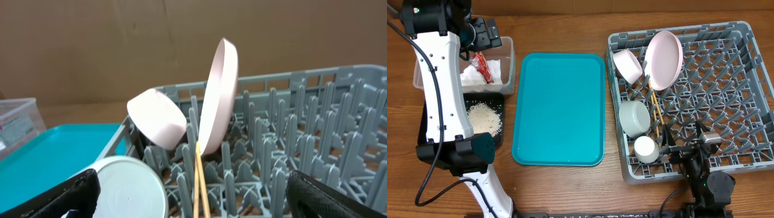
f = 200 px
> distance camera the cup at (x=130, y=187)
7.9 in.
> How far apart sideways are the gripper tips and the cup at (x=130, y=187), and in what direction?
Left by 2.5 in.
